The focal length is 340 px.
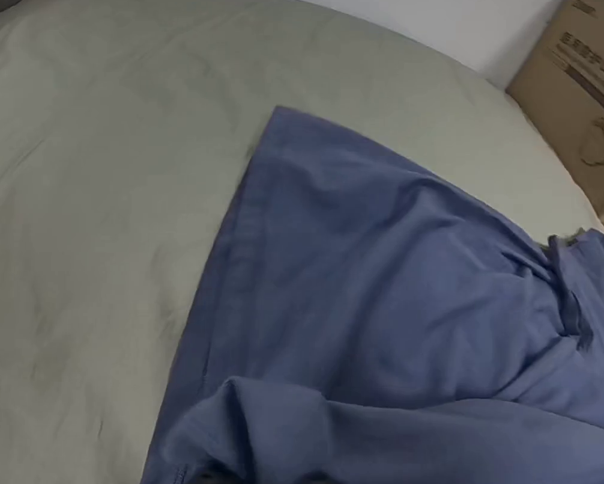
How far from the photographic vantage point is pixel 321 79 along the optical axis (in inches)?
16.53

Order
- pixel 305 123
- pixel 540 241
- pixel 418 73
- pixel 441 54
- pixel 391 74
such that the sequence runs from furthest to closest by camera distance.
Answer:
pixel 441 54 > pixel 418 73 > pixel 391 74 > pixel 540 241 > pixel 305 123

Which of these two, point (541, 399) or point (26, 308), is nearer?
point (26, 308)

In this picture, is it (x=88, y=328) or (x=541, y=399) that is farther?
(x=541, y=399)

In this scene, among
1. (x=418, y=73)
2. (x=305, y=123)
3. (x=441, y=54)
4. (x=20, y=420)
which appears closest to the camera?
(x=20, y=420)

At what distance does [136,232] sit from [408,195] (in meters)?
0.209

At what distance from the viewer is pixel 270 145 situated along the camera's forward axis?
282 millimetres

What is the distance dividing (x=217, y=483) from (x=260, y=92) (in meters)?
0.357

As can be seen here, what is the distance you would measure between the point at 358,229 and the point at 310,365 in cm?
11.1

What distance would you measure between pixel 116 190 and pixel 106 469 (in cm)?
17.6

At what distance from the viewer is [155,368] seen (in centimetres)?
14.8

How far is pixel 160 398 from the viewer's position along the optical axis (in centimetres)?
13.9

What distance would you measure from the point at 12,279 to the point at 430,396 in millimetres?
258

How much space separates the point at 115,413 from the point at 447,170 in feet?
1.269

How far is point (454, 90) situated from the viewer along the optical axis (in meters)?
0.635

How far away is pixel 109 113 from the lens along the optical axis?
266mm

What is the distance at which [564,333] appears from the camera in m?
0.263

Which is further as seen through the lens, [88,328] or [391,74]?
[391,74]

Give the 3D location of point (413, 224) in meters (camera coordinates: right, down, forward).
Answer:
(0.087, -0.016, 0.259)

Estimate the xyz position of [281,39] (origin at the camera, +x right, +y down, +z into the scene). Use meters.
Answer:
(-0.024, -0.329, 0.498)

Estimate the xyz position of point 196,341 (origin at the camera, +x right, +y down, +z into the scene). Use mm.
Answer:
(-53, 49, 161)

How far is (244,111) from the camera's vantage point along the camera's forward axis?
314mm

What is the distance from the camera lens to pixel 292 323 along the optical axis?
0.184m
